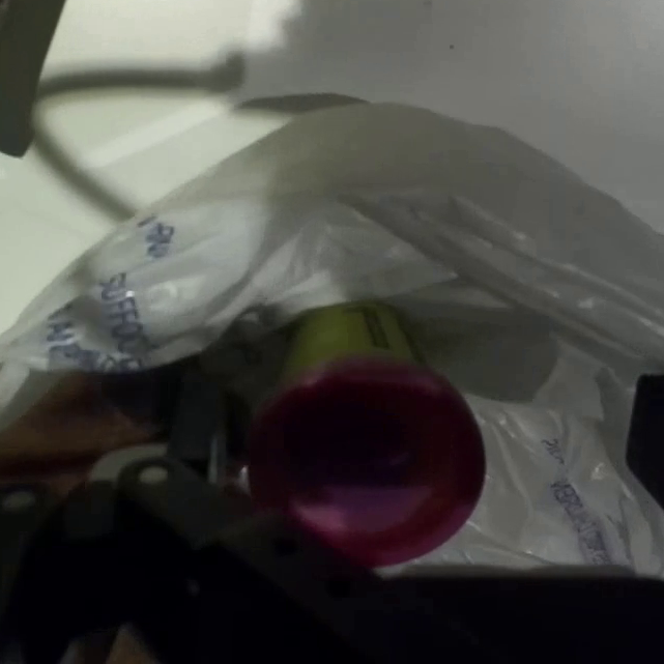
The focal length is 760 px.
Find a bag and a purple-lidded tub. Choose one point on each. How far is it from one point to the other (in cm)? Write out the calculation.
Bag: pixel (531, 198), depth ≈ 15.1 cm
Purple-lidded tub: pixel (367, 448), depth ≈ 16.6 cm
Gap across the image ≈ 6.1 cm
Depth gap = 16.6 - 15.1 = 1.5 cm
Straight-line distance = sqrt(gap across the image^2 + depth gap^2) = sqrt(6.1^2 + 1.5^2) = 6.3 cm
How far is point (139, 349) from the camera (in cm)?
15.2
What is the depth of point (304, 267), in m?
0.16
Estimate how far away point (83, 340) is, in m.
0.15
